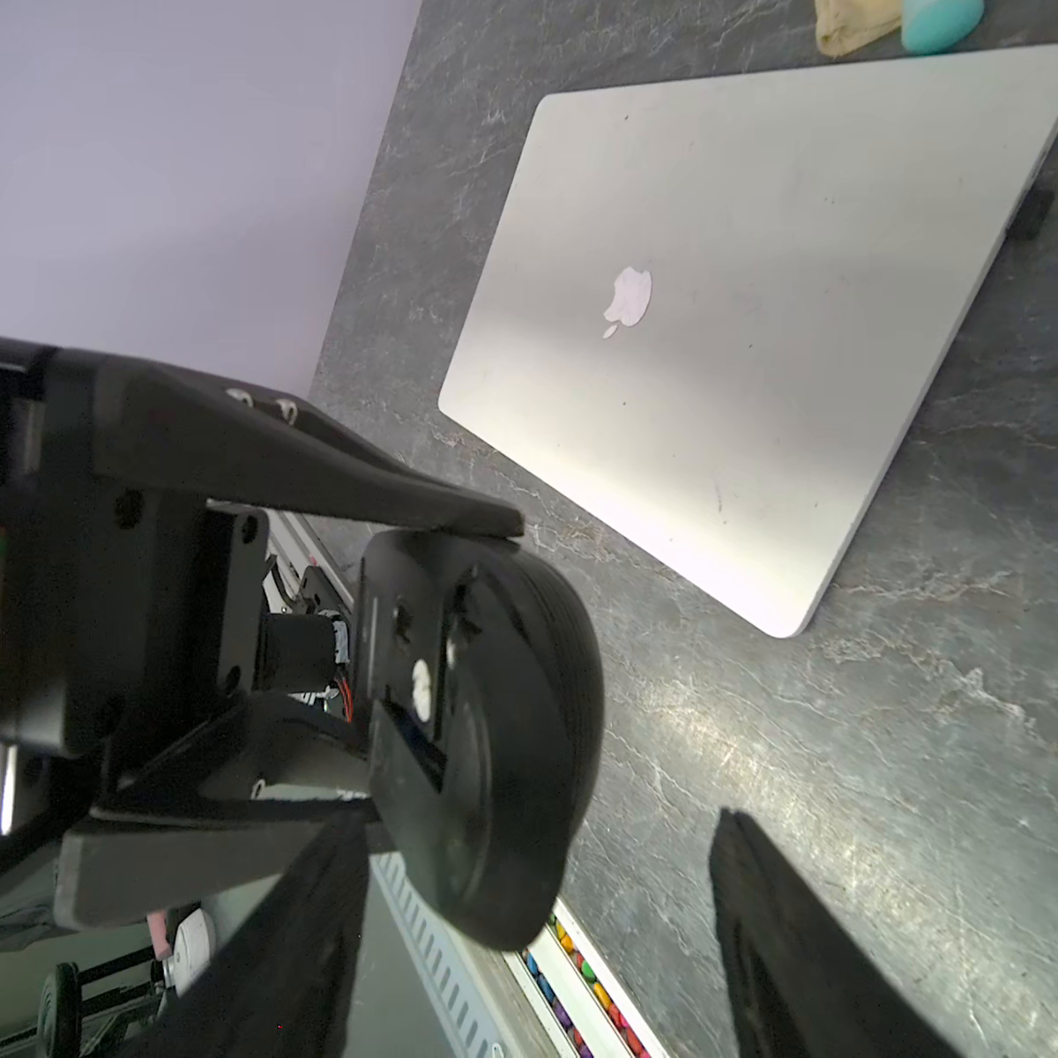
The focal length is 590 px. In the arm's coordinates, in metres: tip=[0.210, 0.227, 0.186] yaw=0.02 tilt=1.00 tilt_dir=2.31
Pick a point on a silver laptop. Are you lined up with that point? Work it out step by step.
Silver laptop: at (749, 236)
Spot straight below the gripper: (554, 847)
Gap right in the image ≈ -0.029 m, ignoring height (the point only appears right of the landing spot because of the viewpoint)
Gap up in the image ≈ 0.204 m
Image right, in the arm's axes = (cos(yaw), sin(yaw)) = (cos(0.02), sin(0.02)) = (1.000, 0.020)
Image up, in the arm's axes = (-sin(yaw), cos(yaw)) = (-0.020, 1.000)
Move = gap right × image right + gap up × image up = -0.029 × (1.000, 0.020) + 0.204 × (-0.020, 1.000) = (-0.033, 0.203) m
Goal = tip + move = (0.210, 0.227) + (-0.033, 0.203) = (0.177, 0.430) m
Distance to move = √((-0.033)² + 0.203²) = 0.206 m
Lined up (within 0.02 m)? 0.206 ≥ 0.02, so no
